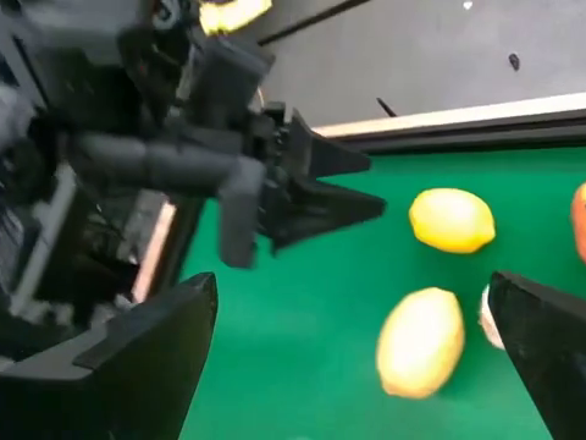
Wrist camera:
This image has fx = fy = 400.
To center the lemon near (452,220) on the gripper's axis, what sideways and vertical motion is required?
Move 83 mm right and 44 mm down.
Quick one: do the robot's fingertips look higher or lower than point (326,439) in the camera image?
In the camera image, the robot's fingertips appear higher than point (326,439).
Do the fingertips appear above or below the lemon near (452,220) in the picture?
The fingertips appear below the lemon near (452,220) in the picture.
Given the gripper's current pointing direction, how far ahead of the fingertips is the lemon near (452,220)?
173 mm ahead.
